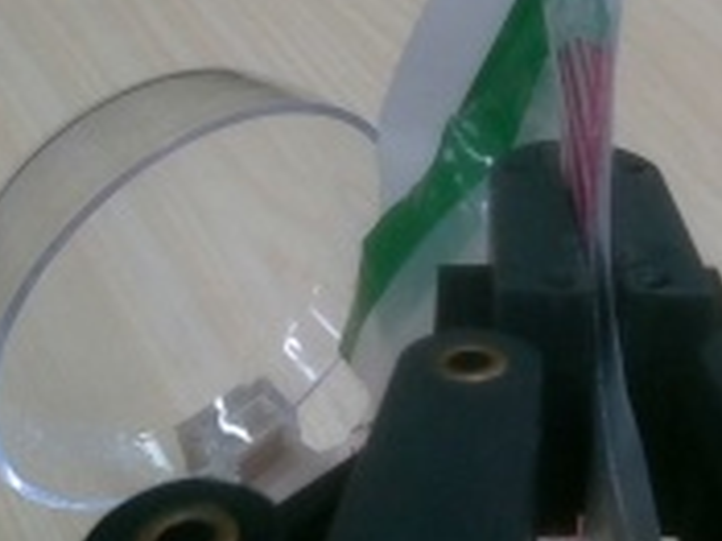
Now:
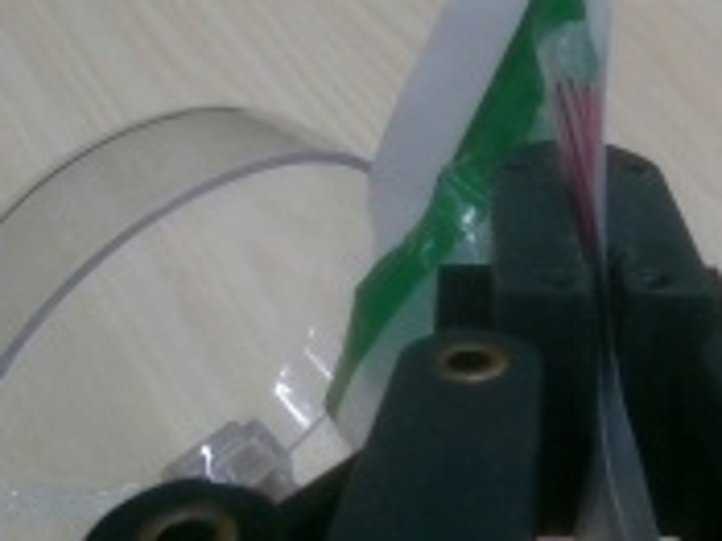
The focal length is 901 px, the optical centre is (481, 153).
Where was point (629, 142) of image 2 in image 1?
[628, 143]
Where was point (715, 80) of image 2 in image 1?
[712, 81]
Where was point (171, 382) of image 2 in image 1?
[189, 375]
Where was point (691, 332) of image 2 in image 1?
on the gripper
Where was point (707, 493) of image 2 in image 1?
on the gripper
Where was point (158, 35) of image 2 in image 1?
[172, 52]
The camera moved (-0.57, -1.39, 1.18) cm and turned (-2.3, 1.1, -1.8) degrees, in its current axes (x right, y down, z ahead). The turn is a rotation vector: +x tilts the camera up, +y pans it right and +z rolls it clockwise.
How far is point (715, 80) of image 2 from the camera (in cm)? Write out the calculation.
Same point in image 1: (712, 81)
Lens distortion: small
With the camera's turn undone = (712, 81) rotated by (2.3, -1.1, 1.8) degrees = (697, 52)
Shift in y = 52 - 80 = -28 px
Pixels from centre = 52 - 153 = -101 px
Depth = (focal length * move down - pixels from centre * move ahead) / shift = (901 * (-1.39) - (-101) * 1.18) / (-28) = (-1252.39 - (-119.18)) / (-28) = -1133.21 / (-28) = 40.5 cm
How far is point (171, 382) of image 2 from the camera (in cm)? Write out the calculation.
Same point in image 1: (189, 375)
Lens distortion: small
With the camera's turn undone = (189, 375) rotated by (2.3, -1.1, 1.8) degrees = (166, 329)
Shift in y = 329 - 382 = -53 px
Pixels from centre = 329 - 153 = 176 px
Depth = (focal length * move down - pixels from centre * move ahead) / shift = (901 * (-1.39) - 176 * 1.18) / (-53) = (-1252.39 - 207.68) / (-53) = -1460.07 / (-53) = 27.5 cm
